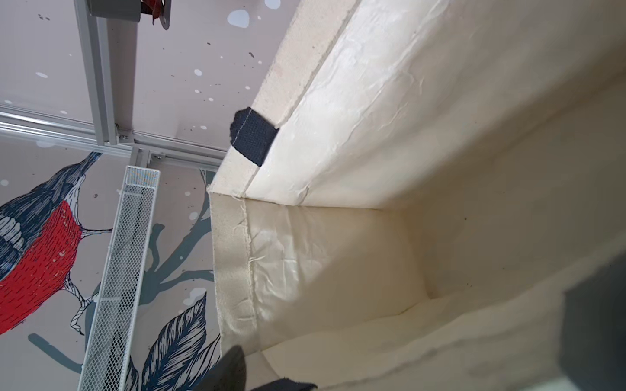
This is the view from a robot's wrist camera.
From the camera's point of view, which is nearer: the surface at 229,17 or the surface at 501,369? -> the surface at 501,369
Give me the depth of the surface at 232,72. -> around 56.2 centimeters
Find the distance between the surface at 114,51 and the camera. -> around 51.1 centimeters
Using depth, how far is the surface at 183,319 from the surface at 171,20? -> around 50.6 centimeters
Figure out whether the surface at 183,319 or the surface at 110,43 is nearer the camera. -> the surface at 110,43
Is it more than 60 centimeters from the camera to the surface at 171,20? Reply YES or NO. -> NO
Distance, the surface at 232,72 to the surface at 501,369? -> around 58.6 centimeters
